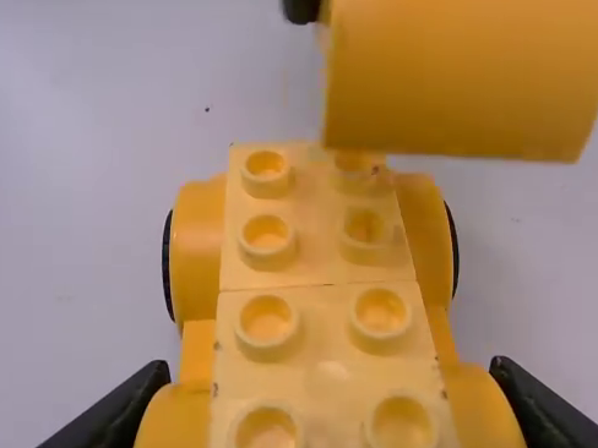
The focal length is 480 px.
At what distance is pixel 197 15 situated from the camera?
21.9 centimetres

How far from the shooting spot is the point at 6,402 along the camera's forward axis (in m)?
0.10

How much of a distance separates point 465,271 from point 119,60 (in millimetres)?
156

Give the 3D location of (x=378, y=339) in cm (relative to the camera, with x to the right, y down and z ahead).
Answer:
(1.1, 1.7, 6.9)

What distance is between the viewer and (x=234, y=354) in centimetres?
7.1

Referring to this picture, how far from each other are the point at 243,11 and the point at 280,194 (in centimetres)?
16.1

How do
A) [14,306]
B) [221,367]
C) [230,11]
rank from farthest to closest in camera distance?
[230,11]
[14,306]
[221,367]

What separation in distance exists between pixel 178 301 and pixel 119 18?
17.1 cm

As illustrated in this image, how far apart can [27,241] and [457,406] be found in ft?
0.39

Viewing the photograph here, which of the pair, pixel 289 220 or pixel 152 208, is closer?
pixel 289 220

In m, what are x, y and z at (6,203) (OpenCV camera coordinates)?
(-0.085, -0.006, 0.144)

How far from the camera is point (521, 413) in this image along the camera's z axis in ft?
0.24

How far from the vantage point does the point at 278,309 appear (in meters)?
0.07

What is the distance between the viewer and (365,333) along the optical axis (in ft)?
0.23

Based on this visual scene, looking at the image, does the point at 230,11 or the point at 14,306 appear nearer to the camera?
the point at 14,306

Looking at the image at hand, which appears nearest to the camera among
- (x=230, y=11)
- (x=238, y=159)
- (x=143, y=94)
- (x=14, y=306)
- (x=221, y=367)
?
(x=221, y=367)

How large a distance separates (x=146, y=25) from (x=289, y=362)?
0.19 meters

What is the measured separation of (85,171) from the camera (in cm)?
15.2

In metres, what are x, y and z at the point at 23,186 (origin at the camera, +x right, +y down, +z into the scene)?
(-0.082, -0.011, 0.148)

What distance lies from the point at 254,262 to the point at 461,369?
0.04 meters

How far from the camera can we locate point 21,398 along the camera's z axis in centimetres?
10.6

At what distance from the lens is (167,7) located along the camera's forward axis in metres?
0.22

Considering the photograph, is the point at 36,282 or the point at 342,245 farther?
the point at 36,282
